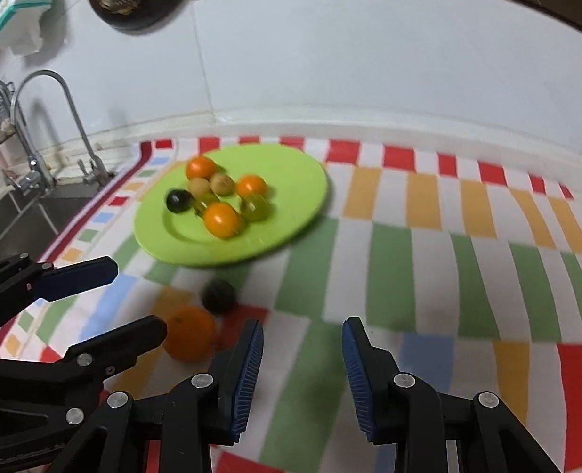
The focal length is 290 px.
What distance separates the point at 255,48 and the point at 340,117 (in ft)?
0.498

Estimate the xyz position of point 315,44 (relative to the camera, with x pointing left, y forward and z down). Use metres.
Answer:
(-0.028, 0.309, -0.243)

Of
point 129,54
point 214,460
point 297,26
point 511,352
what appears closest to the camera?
point 214,460

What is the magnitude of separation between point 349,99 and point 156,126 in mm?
332

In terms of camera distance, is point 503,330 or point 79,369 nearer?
point 79,369

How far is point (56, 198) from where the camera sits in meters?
0.481

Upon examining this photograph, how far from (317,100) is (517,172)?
11.79 inches

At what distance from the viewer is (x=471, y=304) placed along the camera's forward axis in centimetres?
19.2

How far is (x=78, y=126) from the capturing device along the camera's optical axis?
0.370 meters

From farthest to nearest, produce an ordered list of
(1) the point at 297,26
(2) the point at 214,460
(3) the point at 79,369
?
(1) the point at 297,26 → (2) the point at 214,460 → (3) the point at 79,369

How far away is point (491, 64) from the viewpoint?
0.249 metres

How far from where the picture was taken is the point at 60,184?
1.726 feet

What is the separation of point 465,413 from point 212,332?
161 millimetres

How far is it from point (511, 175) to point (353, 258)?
27.3 cm

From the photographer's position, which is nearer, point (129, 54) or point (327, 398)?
point (327, 398)

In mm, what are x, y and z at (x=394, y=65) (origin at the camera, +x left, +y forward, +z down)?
(-126, 299, -214)

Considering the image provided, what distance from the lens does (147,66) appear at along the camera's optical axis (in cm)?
37.5

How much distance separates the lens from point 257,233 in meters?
0.264

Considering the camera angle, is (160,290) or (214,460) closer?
(214,460)

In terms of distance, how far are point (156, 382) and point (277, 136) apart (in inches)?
13.53

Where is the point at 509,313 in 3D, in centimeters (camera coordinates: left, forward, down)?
(-17.4, 17.8, 6.0)

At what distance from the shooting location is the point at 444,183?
12.23 inches

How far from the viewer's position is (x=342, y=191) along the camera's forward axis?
31.4 centimetres
